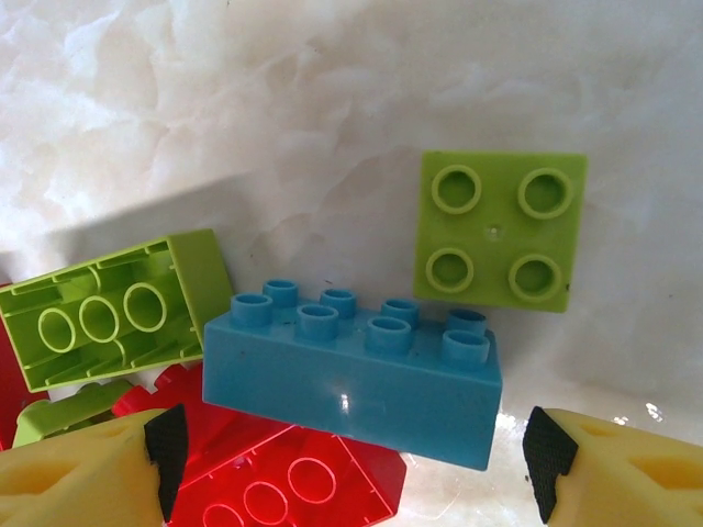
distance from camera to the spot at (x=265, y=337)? 3.6 inches
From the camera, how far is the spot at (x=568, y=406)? 4.3 inches
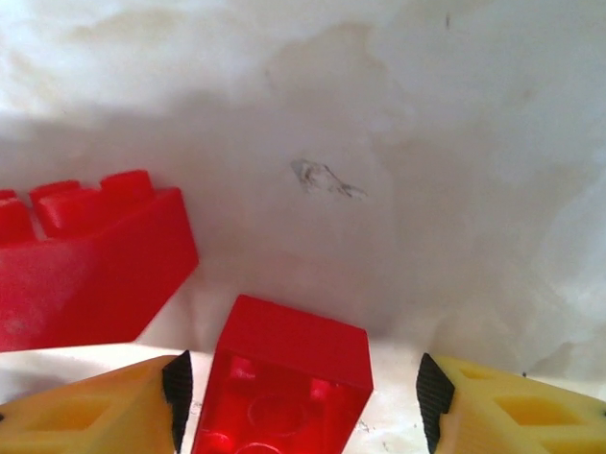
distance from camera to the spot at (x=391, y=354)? 3.8 inches
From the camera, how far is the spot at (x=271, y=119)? 3.0 inches
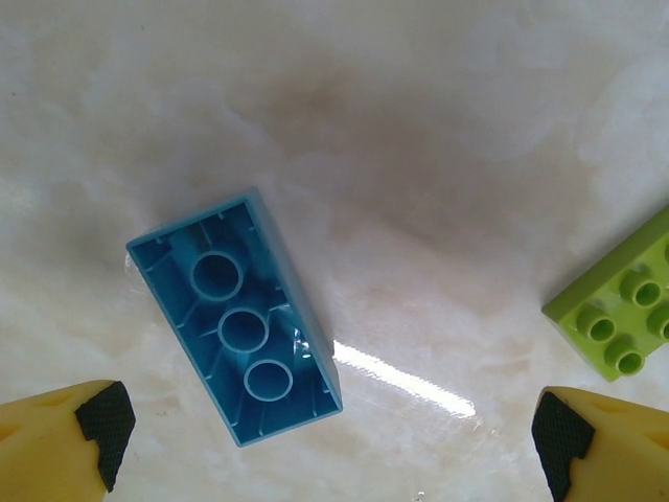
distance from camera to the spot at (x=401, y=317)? 5.2 inches
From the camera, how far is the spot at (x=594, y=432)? 2.9 inches
